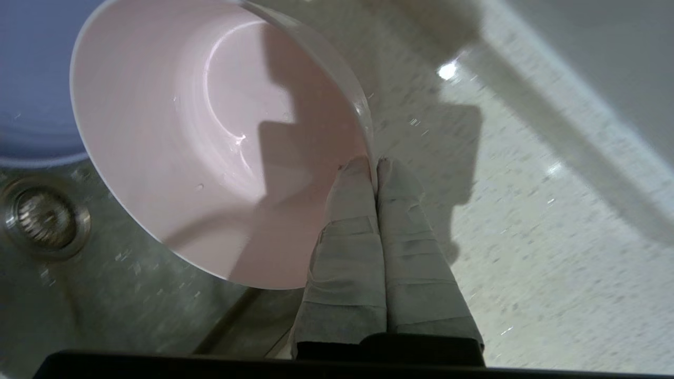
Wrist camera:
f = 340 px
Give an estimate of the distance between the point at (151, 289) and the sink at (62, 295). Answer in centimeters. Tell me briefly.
About 13.2 cm apart.

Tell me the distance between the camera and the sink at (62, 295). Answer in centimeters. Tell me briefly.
47.2 cm from the camera.

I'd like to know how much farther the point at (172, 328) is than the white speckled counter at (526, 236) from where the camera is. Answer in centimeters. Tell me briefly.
25.1 cm more distance.

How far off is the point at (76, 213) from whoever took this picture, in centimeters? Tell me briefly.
Somewhere near 44.9 cm.

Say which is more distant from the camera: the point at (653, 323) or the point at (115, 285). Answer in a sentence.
The point at (115, 285) sits farther back.

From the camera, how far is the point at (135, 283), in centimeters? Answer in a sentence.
I'd say 46.5 cm.

